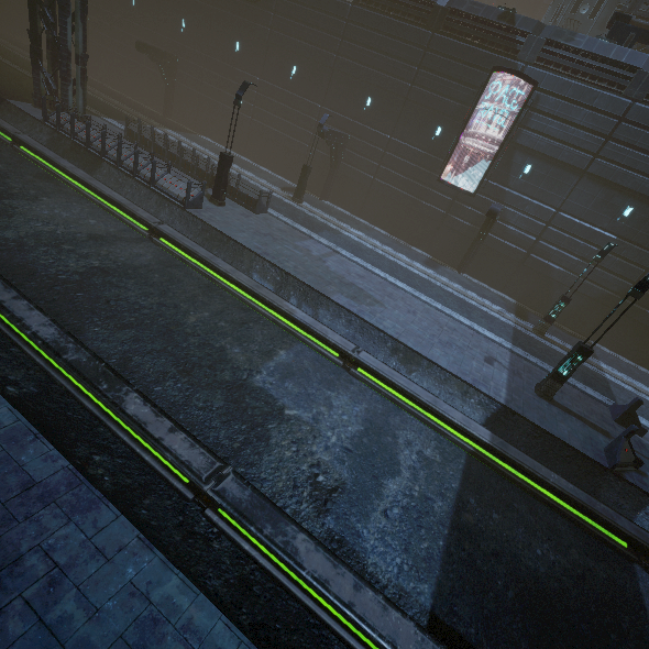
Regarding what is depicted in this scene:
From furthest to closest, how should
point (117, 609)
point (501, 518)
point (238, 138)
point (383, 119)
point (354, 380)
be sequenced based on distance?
point (238, 138), point (383, 119), point (354, 380), point (501, 518), point (117, 609)

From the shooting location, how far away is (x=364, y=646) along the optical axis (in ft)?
18.8

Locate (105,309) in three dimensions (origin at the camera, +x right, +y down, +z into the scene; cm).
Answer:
(-652, -42, 1063)

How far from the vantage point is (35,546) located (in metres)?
4.71

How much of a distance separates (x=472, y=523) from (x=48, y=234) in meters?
16.4

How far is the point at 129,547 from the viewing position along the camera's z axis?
5.04m

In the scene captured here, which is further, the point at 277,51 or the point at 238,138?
the point at 238,138

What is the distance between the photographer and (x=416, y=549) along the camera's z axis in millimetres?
7685

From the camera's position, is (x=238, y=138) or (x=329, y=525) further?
(x=238, y=138)

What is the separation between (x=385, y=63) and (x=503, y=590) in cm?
2822

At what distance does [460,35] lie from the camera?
2165cm

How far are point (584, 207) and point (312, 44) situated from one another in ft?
70.5

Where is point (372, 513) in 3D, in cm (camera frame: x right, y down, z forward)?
(112, 440, 806)

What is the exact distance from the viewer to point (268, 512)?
257 inches

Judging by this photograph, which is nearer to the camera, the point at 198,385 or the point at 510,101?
the point at 198,385

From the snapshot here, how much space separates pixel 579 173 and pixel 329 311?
59.8 ft

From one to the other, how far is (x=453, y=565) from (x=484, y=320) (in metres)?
13.4

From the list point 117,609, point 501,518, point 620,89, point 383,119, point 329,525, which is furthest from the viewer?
point 383,119

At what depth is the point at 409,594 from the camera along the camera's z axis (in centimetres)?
685

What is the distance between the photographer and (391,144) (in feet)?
82.0

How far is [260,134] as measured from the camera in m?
29.9

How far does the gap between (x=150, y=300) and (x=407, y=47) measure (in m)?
23.0

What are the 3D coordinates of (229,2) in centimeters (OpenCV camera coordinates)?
(-723, -2453, 2762)
